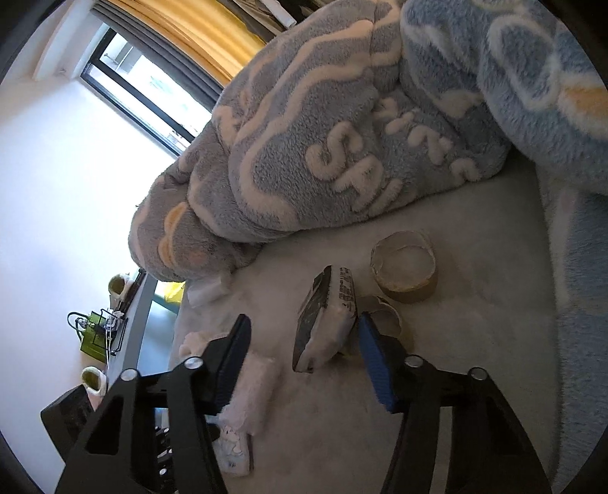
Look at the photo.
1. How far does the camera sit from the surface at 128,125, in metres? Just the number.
1.497
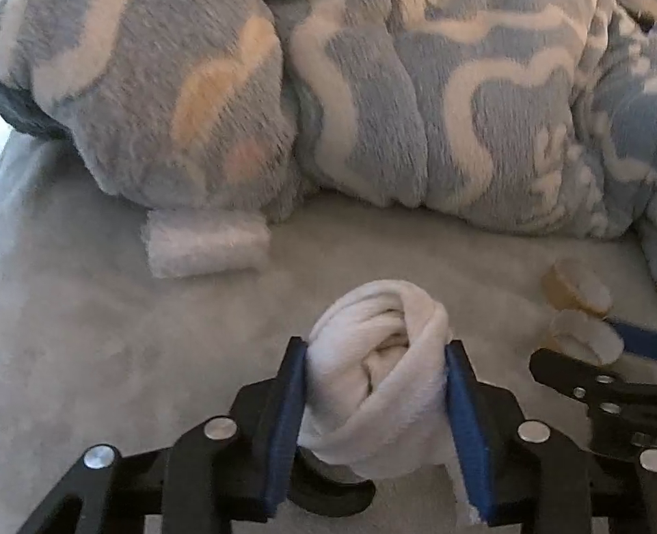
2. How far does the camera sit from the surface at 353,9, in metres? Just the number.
0.199
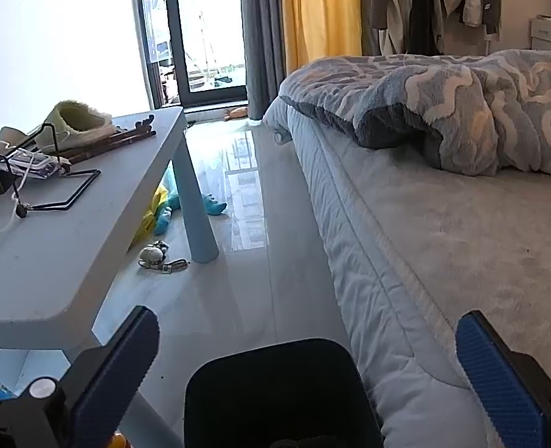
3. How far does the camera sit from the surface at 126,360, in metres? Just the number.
0.088
